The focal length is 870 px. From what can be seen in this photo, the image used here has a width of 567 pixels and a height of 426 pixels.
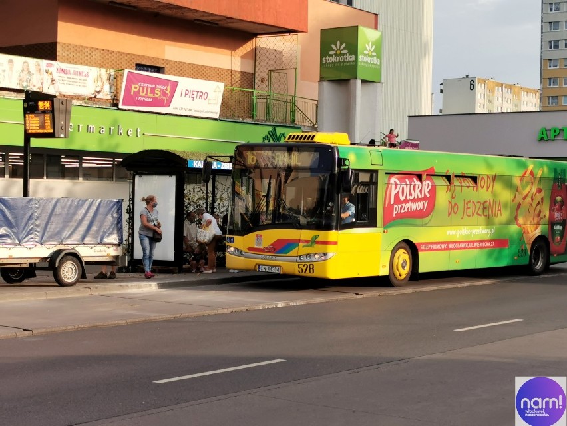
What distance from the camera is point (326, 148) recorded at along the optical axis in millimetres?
17422

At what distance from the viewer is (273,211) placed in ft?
58.6

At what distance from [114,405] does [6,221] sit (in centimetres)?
936

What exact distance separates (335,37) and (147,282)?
18.4 metres

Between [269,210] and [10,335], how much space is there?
23.7 ft

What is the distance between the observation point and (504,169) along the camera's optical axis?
22.2m

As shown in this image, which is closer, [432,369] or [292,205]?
[432,369]

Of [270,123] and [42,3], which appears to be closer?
[42,3]

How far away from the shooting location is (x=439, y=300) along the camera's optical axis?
16.8 m

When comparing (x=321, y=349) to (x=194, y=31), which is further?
(x=194, y=31)

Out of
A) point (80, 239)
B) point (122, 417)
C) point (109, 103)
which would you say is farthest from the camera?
point (109, 103)

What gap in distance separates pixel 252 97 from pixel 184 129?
15.1 feet

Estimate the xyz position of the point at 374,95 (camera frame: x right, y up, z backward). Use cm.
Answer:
(362, 467, -3481)

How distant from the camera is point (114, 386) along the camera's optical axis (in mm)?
8656

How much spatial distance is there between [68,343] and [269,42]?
24.7 meters

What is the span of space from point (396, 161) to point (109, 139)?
10553 millimetres

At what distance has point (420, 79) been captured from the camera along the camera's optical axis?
53.9 m

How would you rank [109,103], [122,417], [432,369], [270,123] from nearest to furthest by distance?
1. [122,417]
2. [432,369]
3. [109,103]
4. [270,123]

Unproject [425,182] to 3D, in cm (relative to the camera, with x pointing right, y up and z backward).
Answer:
(321, 69, -1977)

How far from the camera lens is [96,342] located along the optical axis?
11391 millimetres

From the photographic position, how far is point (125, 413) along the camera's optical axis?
7.51m

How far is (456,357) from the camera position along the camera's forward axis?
10328mm

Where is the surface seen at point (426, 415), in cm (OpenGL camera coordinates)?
(122, -172, -742)
